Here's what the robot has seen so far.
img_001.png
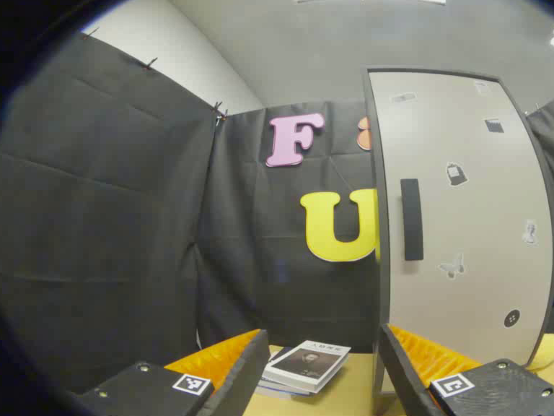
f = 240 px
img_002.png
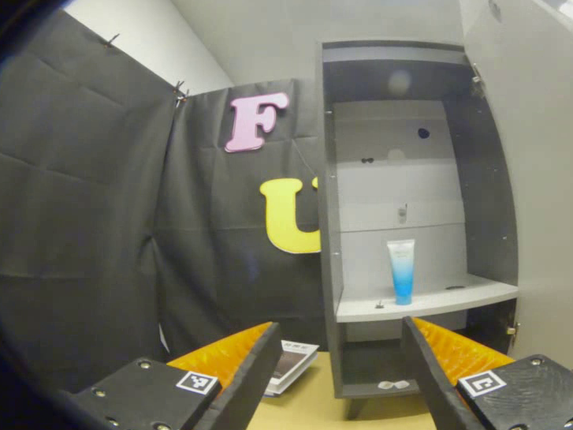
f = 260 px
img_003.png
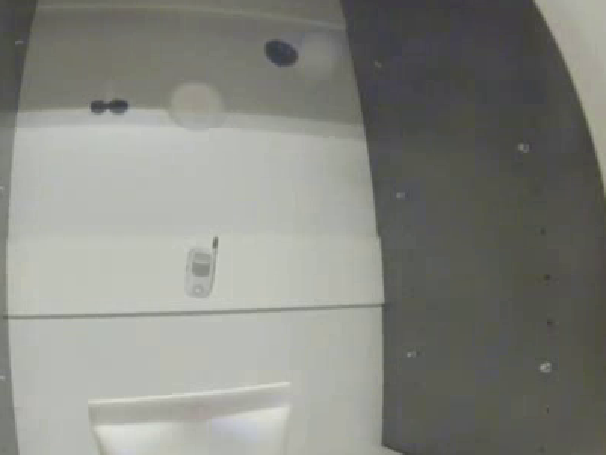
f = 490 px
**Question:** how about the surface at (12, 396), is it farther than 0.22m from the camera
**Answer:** Yes.

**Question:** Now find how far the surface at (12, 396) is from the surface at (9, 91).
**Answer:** About 0.31m.

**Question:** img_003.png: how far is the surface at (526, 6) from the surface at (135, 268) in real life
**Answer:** About 0.41m.

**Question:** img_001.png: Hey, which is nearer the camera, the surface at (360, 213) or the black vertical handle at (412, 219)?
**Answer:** The black vertical handle at (412, 219).

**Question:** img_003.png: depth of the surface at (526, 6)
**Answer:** About 0.29m.

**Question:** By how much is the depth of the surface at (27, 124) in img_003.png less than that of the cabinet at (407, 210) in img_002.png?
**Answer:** 0.24m.

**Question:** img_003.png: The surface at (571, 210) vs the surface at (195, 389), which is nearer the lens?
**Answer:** The surface at (571, 210).

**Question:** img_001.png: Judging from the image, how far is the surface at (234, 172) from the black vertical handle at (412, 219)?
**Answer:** About 0.96m.

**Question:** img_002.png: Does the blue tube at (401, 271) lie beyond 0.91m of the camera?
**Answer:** No.

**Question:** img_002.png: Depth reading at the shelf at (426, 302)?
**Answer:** About 0.38m.

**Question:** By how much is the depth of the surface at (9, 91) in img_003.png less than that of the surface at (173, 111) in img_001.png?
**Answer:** 0.66m.

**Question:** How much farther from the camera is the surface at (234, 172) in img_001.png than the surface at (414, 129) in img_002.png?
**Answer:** 0.48m.

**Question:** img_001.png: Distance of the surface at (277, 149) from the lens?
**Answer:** About 1.11m.

